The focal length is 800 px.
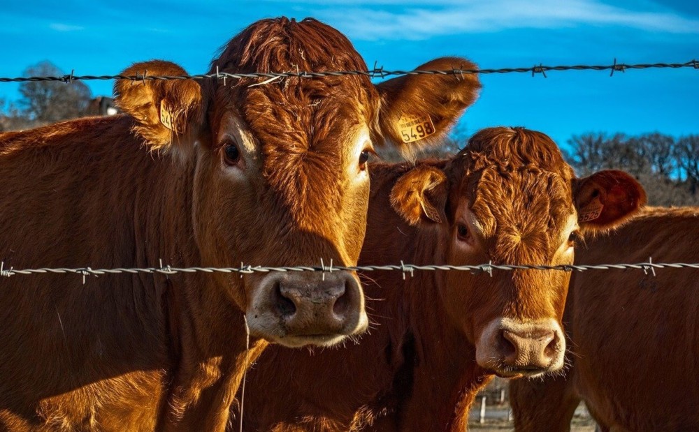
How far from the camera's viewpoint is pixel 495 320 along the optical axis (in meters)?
4.81

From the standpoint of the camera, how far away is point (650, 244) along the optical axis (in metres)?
7.59

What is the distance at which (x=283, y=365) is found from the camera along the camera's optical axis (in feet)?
18.0

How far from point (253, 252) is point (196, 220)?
22.9 inches

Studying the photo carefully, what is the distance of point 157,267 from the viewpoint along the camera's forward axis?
4.46 m

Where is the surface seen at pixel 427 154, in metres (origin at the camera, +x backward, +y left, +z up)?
(-11.61, -1.14, 0.90)

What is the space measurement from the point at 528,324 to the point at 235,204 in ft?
6.23

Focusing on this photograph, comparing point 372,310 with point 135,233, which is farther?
point 372,310

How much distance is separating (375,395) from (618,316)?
2.95 metres

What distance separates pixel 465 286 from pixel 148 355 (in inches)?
83.8

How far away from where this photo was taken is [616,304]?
7.47 meters

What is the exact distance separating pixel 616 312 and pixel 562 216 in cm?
263

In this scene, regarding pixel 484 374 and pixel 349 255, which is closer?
pixel 349 255

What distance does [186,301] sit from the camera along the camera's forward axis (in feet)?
14.5

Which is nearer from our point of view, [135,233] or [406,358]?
[135,233]

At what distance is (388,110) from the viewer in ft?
15.6

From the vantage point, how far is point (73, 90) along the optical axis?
186 feet

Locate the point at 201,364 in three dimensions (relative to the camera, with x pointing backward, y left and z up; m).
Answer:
(-4.35, 0.81, -0.81)

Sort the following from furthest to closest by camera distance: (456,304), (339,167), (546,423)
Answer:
(546,423)
(456,304)
(339,167)

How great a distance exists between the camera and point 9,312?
4.17m

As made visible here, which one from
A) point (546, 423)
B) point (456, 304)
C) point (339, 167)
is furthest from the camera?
point (546, 423)

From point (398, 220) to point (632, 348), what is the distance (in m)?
2.53

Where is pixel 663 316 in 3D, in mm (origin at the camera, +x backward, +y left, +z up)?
(-6844, -2703, -866)
